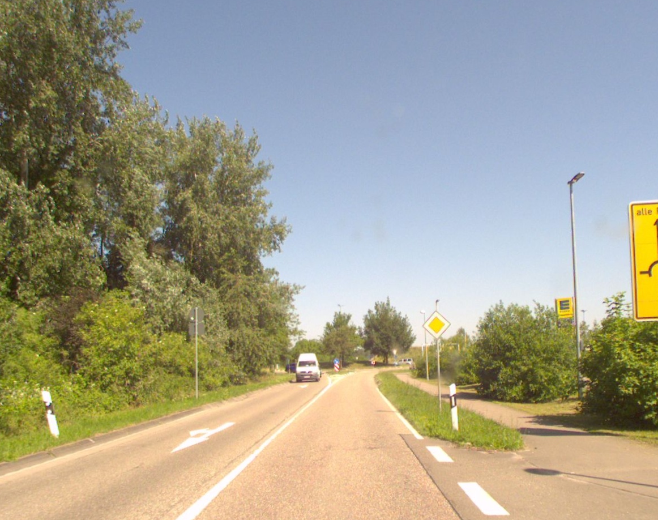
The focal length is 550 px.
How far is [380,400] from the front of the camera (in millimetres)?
20622

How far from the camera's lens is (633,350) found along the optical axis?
1211cm

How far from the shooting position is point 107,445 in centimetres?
1047

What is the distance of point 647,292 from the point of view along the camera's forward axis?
1016cm

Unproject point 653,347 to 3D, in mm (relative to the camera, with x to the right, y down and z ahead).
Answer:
(7188, 1922, 11891)

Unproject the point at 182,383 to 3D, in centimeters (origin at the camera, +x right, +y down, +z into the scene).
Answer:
(-704, 588, 2586)

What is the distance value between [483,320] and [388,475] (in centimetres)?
1720

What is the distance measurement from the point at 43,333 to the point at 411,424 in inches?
855

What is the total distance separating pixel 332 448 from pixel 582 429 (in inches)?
230

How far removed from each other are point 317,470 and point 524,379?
15936 millimetres

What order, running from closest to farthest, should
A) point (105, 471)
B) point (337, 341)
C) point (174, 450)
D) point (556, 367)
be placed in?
point (105, 471) < point (174, 450) < point (556, 367) < point (337, 341)

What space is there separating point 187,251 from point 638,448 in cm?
3549

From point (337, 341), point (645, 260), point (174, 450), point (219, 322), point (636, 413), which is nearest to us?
point (174, 450)

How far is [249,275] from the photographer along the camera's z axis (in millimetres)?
47730

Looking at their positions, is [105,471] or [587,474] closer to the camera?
[587,474]

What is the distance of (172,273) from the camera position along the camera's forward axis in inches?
1490

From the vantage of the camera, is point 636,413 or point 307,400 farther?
point 307,400

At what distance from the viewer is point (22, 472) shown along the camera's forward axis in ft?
25.7

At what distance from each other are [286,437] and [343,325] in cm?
6648

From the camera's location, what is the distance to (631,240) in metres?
10.4

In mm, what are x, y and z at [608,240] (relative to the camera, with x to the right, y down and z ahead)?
(5332, -327, 10611)

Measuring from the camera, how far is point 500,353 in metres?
22.9
